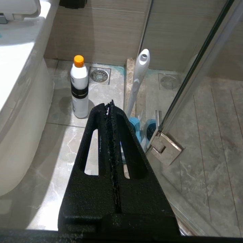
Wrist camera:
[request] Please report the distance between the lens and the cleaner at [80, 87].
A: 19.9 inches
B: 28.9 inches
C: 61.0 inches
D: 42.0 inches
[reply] B
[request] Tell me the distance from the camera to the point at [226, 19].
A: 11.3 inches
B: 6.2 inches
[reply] A
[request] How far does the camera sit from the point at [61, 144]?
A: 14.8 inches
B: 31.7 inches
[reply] B
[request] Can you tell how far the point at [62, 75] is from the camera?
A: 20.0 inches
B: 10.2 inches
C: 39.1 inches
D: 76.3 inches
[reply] C
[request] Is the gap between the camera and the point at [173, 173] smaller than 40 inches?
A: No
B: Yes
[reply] B
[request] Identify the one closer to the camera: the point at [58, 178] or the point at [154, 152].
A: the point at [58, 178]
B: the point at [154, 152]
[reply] B
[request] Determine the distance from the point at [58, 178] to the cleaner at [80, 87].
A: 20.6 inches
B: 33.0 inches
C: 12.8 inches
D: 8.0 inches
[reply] C
